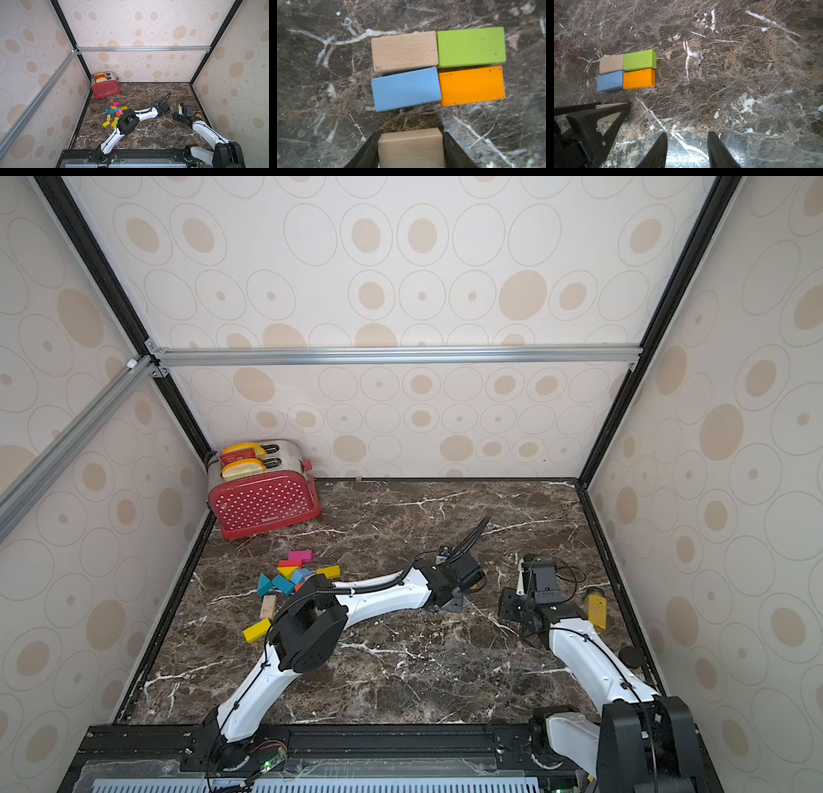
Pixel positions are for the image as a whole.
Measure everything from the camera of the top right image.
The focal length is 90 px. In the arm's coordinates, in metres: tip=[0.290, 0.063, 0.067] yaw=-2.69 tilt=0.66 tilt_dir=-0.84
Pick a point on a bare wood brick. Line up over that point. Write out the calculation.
Bare wood brick: at (611, 63)
Going straight down, the gripper lands at: (696, 123)
Error right in the image ≈ -0.165 m
Error up in the image ≈ 0.100 m
Image right, in the arm's axes = (cos(yaw), sin(yaw)) = (cos(-2.69), sin(-2.69)) = (-0.900, -0.436)
Image up, in the arm's axes = (-sin(yaw), cos(yaw)) = (0.436, -0.900)
Move = error right · image right + error up · image up = -0.165 · (-0.900, -0.436) + 0.100 · (0.436, -0.900) = (0.192, -0.018) m
New position = tip + move = (0.290, 0.063) + (0.192, -0.018) = (0.482, 0.045) m
Length of the move = √(0.192² + (-0.018)²) = 0.193 m
Lined up already (within 0.02 m)? 0.193 ≥ 0.02, so no
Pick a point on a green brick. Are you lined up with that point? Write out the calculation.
Green brick: at (639, 60)
Going straight down, the gripper lands at: (696, 123)
Error right in the image ≈ -0.100 m
Error up in the image ≈ 0.101 m
Image right, in the arm's axes = (cos(yaw), sin(yaw)) = (cos(-2.69), sin(-2.69)) = (-0.900, -0.436)
Image up, in the arm's axes = (-sin(yaw), cos(yaw)) = (0.436, -0.900)
Move = error right · image right + error up · image up = -0.100 · (-0.900, -0.436) + 0.101 · (0.436, -0.900) = (0.134, -0.047) m
New position = tip + move = (0.290, 0.063) + (0.134, -0.047) = (0.424, 0.016) m
Length of the move = √(0.134² + (-0.047)²) = 0.142 m
Lined up (within 0.02 m)? 0.142 ≥ 0.02, so no
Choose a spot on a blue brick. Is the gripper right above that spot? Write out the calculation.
Blue brick: at (610, 81)
Going straight down, the gripper lands at: (696, 123)
Error right in the image ≈ -0.163 m
Error up in the image ≈ 0.068 m
Image right, in the arm's axes = (cos(yaw), sin(yaw)) = (cos(-2.69), sin(-2.69)) = (-0.900, -0.436)
Image up, in the arm's axes = (-sin(yaw), cos(yaw)) = (0.436, -0.900)
Move = error right · image right + error up · image up = -0.163 · (-0.900, -0.436) + 0.068 · (0.436, -0.900) = (0.176, 0.010) m
New position = tip + move = (0.290, 0.063) + (0.176, 0.010) = (0.466, 0.073) m
Length of the move = √(0.176² + 0.010²) = 0.176 m
Lined up (within 0.02 m)? 0.176 ≥ 0.02, so no
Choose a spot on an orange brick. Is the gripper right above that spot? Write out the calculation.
Orange brick: at (638, 79)
Going straight down, the gripper lands at: (696, 123)
Error right in the image ≈ -0.099 m
Error up in the image ≈ 0.068 m
Image right, in the arm's axes = (cos(yaw), sin(yaw)) = (cos(-2.69), sin(-2.69)) = (-0.900, -0.436)
Image up, in the arm's axes = (-sin(yaw), cos(yaw)) = (0.436, -0.900)
Move = error right · image right + error up · image up = -0.099 · (-0.900, -0.436) + 0.068 · (0.436, -0.900) = (0.119, -0.018) m
New position = tip + move = (0.290, 0.063) + (0.119, -0.018) = (0.409, 0.045) m
Length of the move = √(0.119² + (-0.018)²) = 0.120 m
Lined up (within 0.02 m)? 0.120 ≥ 0.02, so no
